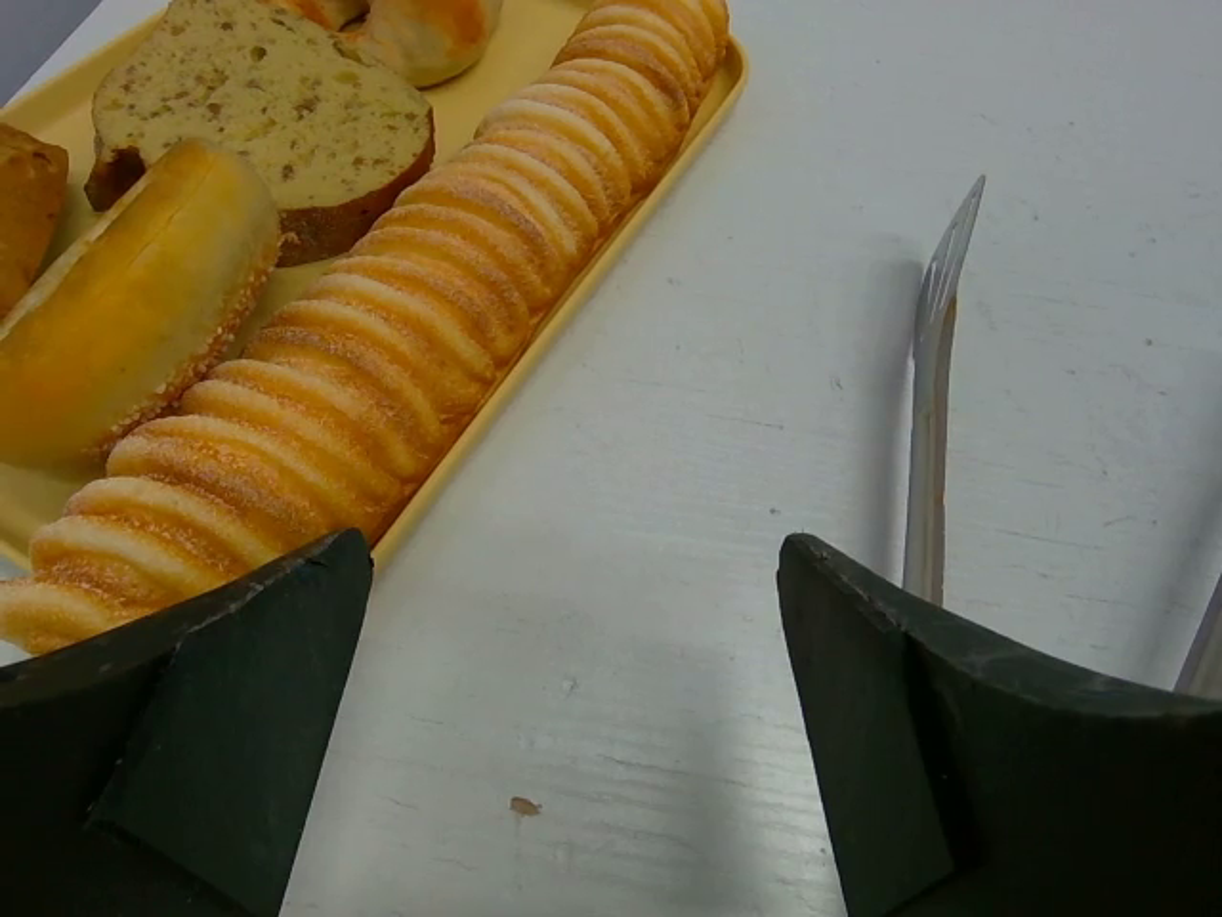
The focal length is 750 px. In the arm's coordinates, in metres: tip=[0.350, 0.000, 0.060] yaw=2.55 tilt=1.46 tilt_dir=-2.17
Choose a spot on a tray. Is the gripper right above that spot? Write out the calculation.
Tray: pixel (459, 463)
Going straight down, the gripper lands at: (563, 637)
Gap right in the picture ≈ -0.031 m
Gap up in the picture ≈ 0.050 m
Picture right, in the arm's axes = (cos(yaw), sin(yaw)) = (cos(2.55), sin(2.55)) = (-0.830, 0.558)
Picture up, in the arm's axes = (-sin(yaw), cos(yaw)) = (-0.558, -0.830)
Move = gap right * picture right + gap up * picture up = -0.031 * (-0.830, 0.558) + 0.050 * (-0.558, -0.830) = (-0.002, -0.059) m
Target = tip + move = (0.350, 0.000) + (-0.002, -0.059) = (0.348, -0.059) m
Distance to move = sqrt((-0.002)^2 + (-0.059)^2) = 0.059 m
Lined up (within 0.02 m)? 0.059 >= 0.02, so no
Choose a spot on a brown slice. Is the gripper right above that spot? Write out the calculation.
Brown slice: pixel (247, 106)
Going straight down, the gripper lands at: (563, 637)
Gap right in the picture ≈ -0.111 m
Gap up in the picture ≈ 0.167 m
Picture right, in the arm's axes = (cos(yaw), sin(yaw)) = (cos(2.55), sin(2.55)) = (-0.830, 0.558)
Picture up, in the arm's axes = (-sin(yaw), cos(yaw)) = (-0.558, -0.830)
Move = gap right * picture right + gap up * picture up = -0.111 * (-0.830, 0.558) + 0.167 * (-0.558, -0.830) = (-0.001, -0.201) m
Target = tip + move = (0.350, 0.000) + (-0.001, -0.201) = (0.349, -0.201) m
Distance to move = sqrt((-0.001)^2 + (-0.201)^2) = 0.201 m
Lined up (within 0.02 m)? 0.201 >= 0.02, so no
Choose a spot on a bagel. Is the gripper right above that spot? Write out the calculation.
Bagel: pixel (117, 306)
Going straight down, the gripper lands at: (563, 637)
Gap right in the picture ≈ -0.101 m
Gap up in the picture ≈ 0.049 m
Picture right, in the arm's axes = (cos(yaw), sin(yaw)) = (cos(2.55), sin(2.55)) = (-0.830, 0.558)
Picture up, in the arm's axes = (-sin(yaw), cos(yaw)) = (-0.558, -0.830)
Move = gap right * picture right + gap up * picture up = -0.101 * (-0.830, 0.558) + 0.049 * (-0.558, -0.830) = (0.056, -0.097) m
Target = tip + move = (0.350, 0.000) + (0.056, -0.097) = (0.406, -0.097) m
Distance to move = sqrt(0.056^2 + (-0.097)^2) = 0.112 m
Lined up (within 0.02 m)? 0.112 >= 0.02, so no
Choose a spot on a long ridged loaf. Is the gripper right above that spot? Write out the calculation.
Long ridged loaf: pixel (363, 363)
Going straight down, the gripper lands at: (563, 637)
Gap right in the picture ≈ -0.053 m
Gap up in the picture ≈ 0.055 m
Picture right, in the arm's axes = (cos(yaw), sin(yaw)) = (cos(2.55), sin(2.55)) = (-0.830, 0.558)
Picture up, in the arm's axes = (-sin(yaw), cos(yaw)) = (-0.558, -0.830)
Move = gap right * picture right + gap up * picture up = -0.053 * (-0.830, 0.558) + 0.055 * (-0.558, -0.830) = (0.013, -0.075) m
Target = tip + move = (0.350, 0.000) + (0.013, -0.075) = (0.363, -0.075) m
Distance to move = sqrt(0.013^2 + (-0.075)^2) = 0.076 m
Lined up (within 0.02 m)? 0.076 >= 0.02, so no
